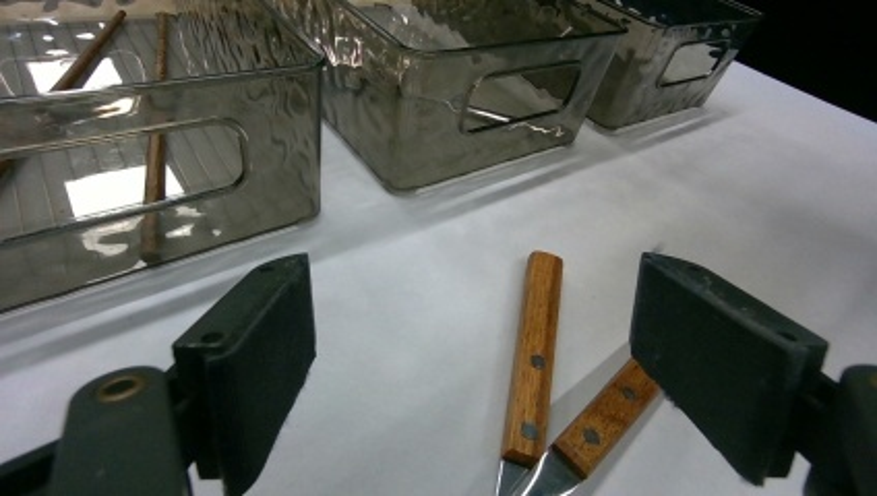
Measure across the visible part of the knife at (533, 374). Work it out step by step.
Actual span ≈ 1.4 cm
Edges: (513, 372), (552, 377)
Span in the image = √((552 − 513)² + (377 − 372)²) = 39 px
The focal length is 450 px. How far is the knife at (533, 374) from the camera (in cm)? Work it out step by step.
Distance = focal length × actual span ÷ span in the image = 450 × 1.4 ÷ 39 = 16.2 cm
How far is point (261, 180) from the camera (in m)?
0.18
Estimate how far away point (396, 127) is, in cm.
20.9
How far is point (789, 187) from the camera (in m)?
0.32
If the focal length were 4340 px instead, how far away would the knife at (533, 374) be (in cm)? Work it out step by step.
Distance = focal length × actual span ÷ span in the image = 4340 × 1.4 ÷ 39 = 155.8 cm
